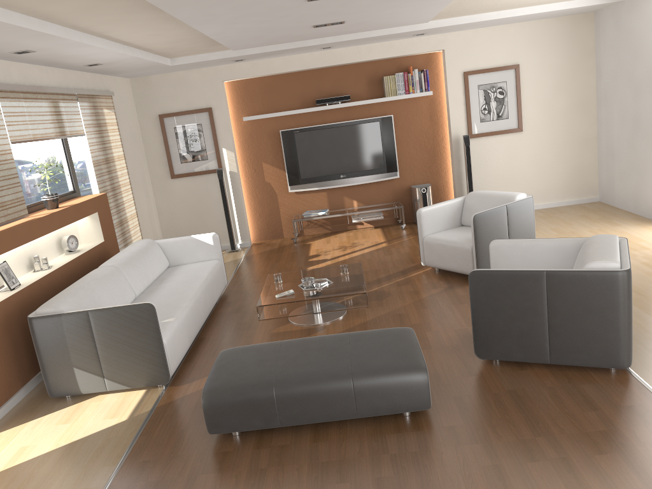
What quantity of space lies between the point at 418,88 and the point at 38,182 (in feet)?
15.9

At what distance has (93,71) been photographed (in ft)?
20.7

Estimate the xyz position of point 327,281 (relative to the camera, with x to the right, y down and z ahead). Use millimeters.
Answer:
(14, 323, 4899)

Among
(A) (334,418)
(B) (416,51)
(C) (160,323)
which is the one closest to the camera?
(A) (334,418)

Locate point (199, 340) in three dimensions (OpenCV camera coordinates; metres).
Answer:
(-1.08, 0.82, 4.83)

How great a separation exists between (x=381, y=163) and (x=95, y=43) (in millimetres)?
4331

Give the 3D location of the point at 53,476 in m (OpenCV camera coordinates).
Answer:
(-1.51, 1.29, 3.13)

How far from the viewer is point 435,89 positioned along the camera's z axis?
7.84 metres

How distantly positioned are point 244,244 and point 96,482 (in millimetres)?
5254

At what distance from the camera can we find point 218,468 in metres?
2.99

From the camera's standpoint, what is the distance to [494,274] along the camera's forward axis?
3.50 metres

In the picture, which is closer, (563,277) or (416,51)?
(563,277)

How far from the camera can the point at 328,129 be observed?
789 centimetres

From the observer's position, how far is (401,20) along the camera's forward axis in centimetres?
565

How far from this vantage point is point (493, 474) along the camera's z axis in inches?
105

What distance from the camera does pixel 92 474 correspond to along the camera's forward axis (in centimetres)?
310

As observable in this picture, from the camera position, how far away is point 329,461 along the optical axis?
2.92 m

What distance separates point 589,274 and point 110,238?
480cm

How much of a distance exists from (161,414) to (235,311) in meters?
1.84

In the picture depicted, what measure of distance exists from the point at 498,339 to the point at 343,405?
114 centimetres

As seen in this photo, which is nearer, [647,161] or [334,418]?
[334,418]

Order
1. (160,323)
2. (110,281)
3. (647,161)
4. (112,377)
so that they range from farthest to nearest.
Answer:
(647,161) → (110,281) → (160,323) → (112,377)

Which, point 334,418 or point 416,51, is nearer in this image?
point 334,418
